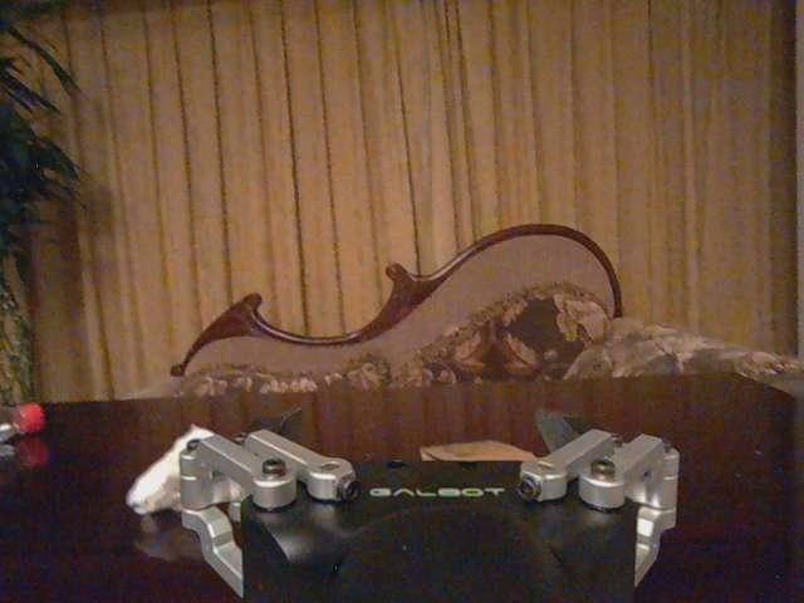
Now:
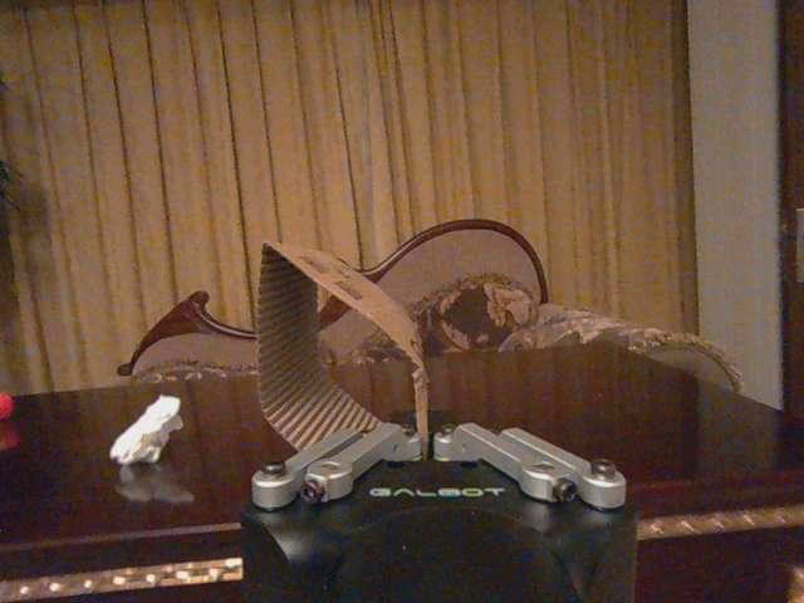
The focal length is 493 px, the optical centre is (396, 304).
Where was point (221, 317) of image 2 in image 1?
[274, 320]
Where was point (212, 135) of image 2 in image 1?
[272, 136]
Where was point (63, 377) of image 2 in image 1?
[122, 375]
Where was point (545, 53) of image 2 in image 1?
[623, 47]
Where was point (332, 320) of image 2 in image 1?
[387, 328]
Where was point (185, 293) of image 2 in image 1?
[239, 295]
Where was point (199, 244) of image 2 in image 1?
[254, 246]
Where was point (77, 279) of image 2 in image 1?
[137, 278]
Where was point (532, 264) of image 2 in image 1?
[605, 274]
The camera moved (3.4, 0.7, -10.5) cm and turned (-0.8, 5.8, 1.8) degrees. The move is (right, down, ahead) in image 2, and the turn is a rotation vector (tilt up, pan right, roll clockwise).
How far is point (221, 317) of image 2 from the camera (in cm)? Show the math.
Match in image 1: (274, 320)
Lens distortion: small
Corrected for the turn = (274, 320) rotated by (0.8, -5.8, -1.8) degrees = (220, 318)
Disparity in x = 220 - 221 = -1 px, too small to triangulate
Depth by eye ≈ 246.7 cm
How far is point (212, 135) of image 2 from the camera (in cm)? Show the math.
Match in image 1: (272, 136)
Lens distortion: small
Corrected for the turn = (272, 136) rotated by (0.8, -5.8, -1.8) degrees = (211, 128)
Disparity in y = 128 - 135 = -7 px, too small to triangulate
Depth by eye ≈ 236.6 cm
